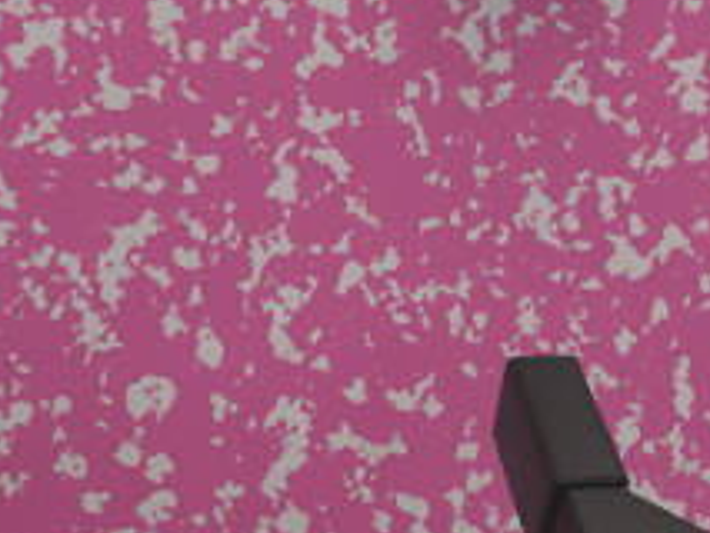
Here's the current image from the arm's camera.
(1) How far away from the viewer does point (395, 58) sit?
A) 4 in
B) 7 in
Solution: B)
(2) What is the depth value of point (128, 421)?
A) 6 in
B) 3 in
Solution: A)
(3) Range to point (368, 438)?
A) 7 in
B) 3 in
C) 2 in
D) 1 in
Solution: A)
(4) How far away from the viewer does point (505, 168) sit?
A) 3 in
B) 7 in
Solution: B)
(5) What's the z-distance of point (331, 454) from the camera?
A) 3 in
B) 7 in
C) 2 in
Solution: B)
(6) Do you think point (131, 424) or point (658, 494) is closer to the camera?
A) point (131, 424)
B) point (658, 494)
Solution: A)
